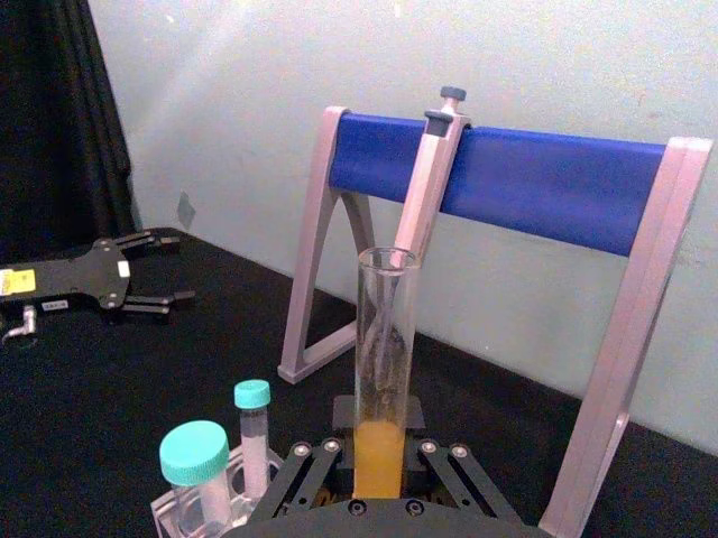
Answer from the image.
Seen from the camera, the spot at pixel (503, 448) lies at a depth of 38.8 centimeters.
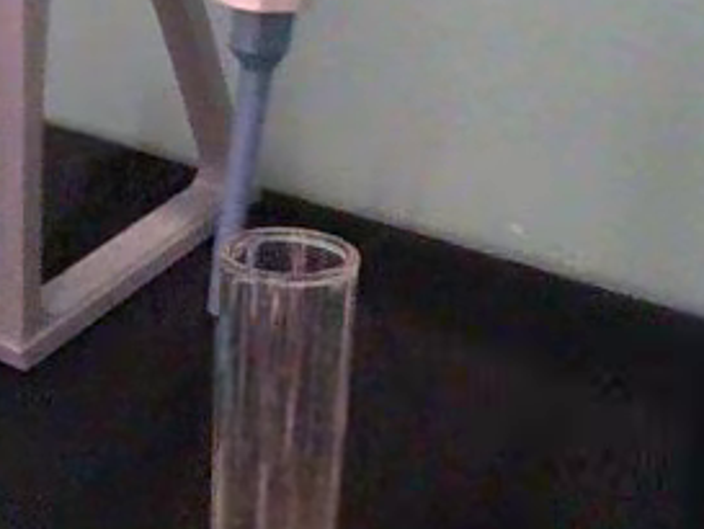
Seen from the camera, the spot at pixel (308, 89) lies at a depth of 48.8 centimeters.
